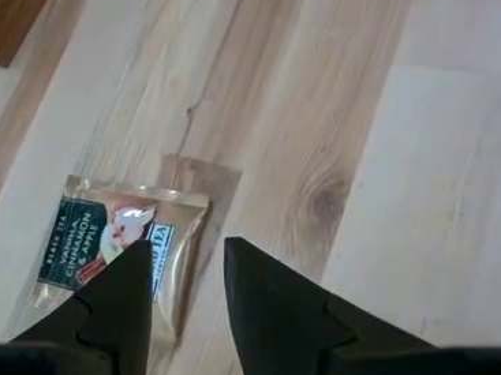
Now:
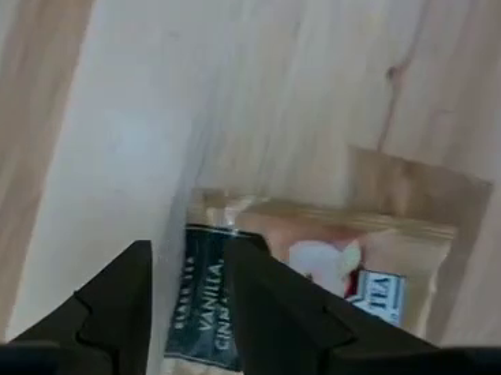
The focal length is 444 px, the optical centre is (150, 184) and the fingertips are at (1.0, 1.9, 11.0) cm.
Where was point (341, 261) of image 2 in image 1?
[142, 218]
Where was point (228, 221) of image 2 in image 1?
[82, 195]
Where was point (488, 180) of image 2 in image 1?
[238, 170]
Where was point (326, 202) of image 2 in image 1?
[146, 184]
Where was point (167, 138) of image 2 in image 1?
[68, 151]
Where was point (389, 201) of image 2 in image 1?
[181, 183]
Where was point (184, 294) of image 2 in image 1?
[56, 240]
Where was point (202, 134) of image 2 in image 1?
[88, 148]
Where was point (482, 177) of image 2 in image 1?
[235, 169]
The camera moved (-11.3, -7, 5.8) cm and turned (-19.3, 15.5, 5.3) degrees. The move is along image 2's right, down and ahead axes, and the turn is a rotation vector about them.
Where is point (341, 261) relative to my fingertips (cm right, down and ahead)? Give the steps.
Same point in image 1: (142, 218)
Lens distortion: small
Corrected for the turn = (142, 218) rotated by (19.3, -15.5, -5.3) degrees = (11, 70)
Shift in x = 11 - 341 = -330 px
Pixels from centre = 11 - 150 = -139 px
Depth = (focal length * move right - pixels from centre * move ahead) / shift = (444 * (-11.3) - (-139) * 5.8) / (-330) = (-5017.2 - (-806.2)) / (-330) = -4211 / (-330) = 12.8 cm
Right of the camera = (x - centre x) * depth / focal length = (341 - 150) * 12.8 / 444 = 5.5 cm
Down from the camera = (y - centre y) * depth / focal length = (261 - 184) * 12.8 / 444 = 2.2 cm
Offset = (right, down, depth) - fingertips = (5.5, 2.2, 12.8) - (1.0, 1.9, 11.0) = (4.5, 0.3, 1.8) cm
Is that point where the fingertips would close? no
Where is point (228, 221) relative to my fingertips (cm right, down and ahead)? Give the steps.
Same point in image 1: (82, 195)
Lens distortion: small
Corrected for the turn = (82, 195) rotated by (19.3, -15.5, -5.3) degrees = (-64, 48)
Shift in x = -64 - 228 = -292 px
Pixels from centre = -64 - 150 = -214 px
Depth = (focal length * move right - pixels from centre * move ahead) / shift = (444 * (-11.3) - (-214) * 5.8) / (-292) = (-5017.2 - (-1241.2)) / (-292) = -3776 / (-292) = 12.9 cm
Right of the camera = (x - centre x) * depth / focal length = (228 - 150) * 12.9 / 444 = 2.3 cm
Down from the camera = (y - centre y) * depth / focal length = (221 - 184) * 12.9 / 444 = 1.1 cm
Offset = (right, down, depth) - fingertips = (2.3, 1.1, 12.9) - (1.0, 1.9, 11.0) = (1.3, -0.8, 1.9) cm
Is that point where the fingertips would close? no
